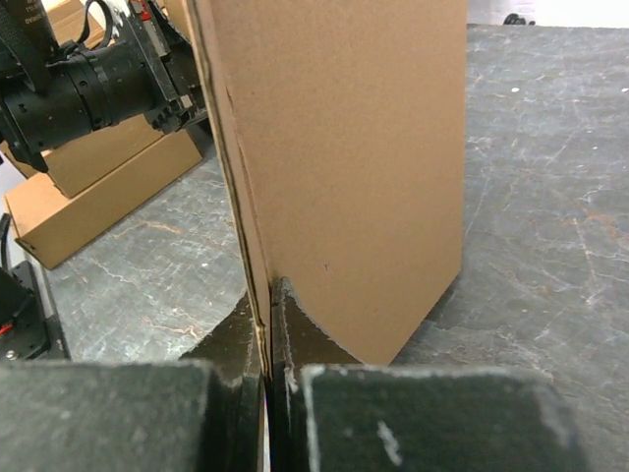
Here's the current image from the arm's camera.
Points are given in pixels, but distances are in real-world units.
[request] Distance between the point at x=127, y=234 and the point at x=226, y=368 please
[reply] About 51.6 centimetres
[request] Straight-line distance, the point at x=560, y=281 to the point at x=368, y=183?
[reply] About 20.6 centimetres
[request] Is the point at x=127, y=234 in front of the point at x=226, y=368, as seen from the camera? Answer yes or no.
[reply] No
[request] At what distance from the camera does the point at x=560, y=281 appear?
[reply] About 31.5 centimetres
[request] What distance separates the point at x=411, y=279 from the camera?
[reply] About 26.7 centimetres
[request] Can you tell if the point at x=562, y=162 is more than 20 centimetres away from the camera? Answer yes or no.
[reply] Yes
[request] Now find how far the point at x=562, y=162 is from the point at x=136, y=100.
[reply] About 37.2 centimetres
